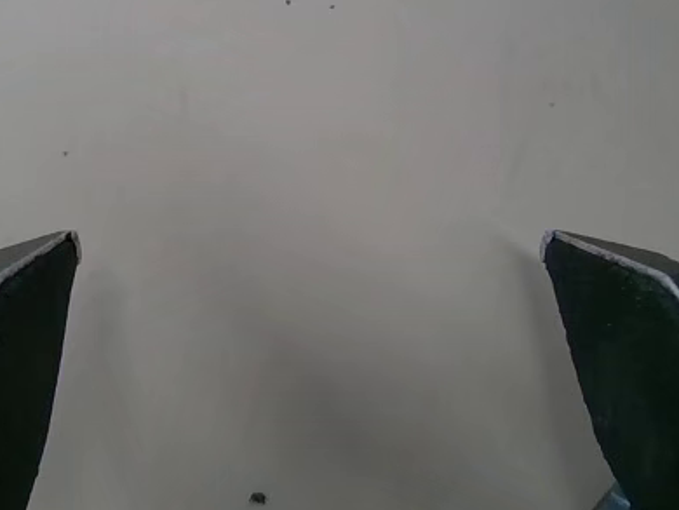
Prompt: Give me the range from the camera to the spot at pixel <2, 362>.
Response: about 6.9 centimeters

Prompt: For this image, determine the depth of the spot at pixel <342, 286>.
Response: about 12.1 centimeters

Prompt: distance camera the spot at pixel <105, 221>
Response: about 13.3 centimeters

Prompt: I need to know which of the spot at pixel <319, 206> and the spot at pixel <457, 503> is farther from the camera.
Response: the spot at pixel <319, 206>

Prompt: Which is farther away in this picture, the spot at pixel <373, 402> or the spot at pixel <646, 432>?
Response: the spot at pixel <373, 402>

